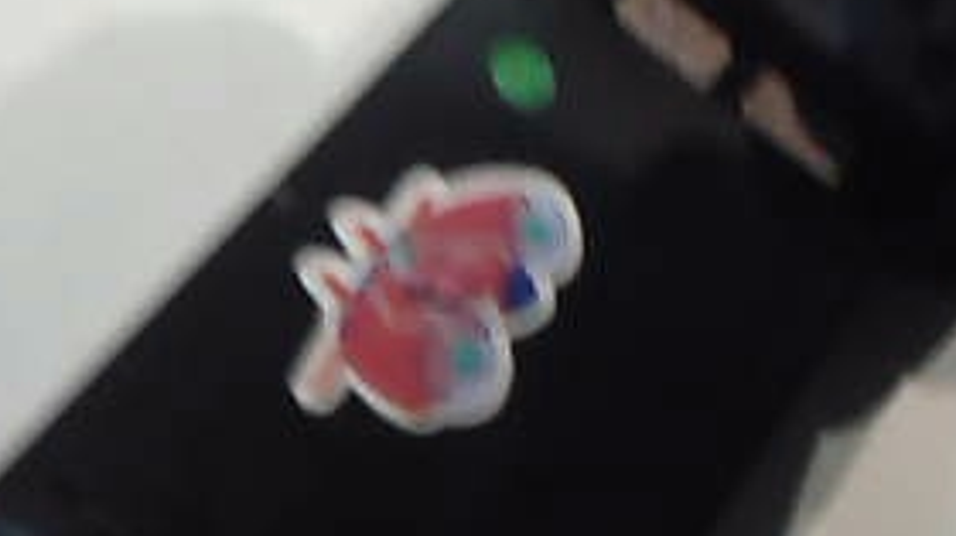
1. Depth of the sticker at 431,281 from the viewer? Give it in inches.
Estimated at 8.9 in.
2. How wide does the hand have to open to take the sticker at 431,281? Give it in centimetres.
My estimate is 3.7 cm.
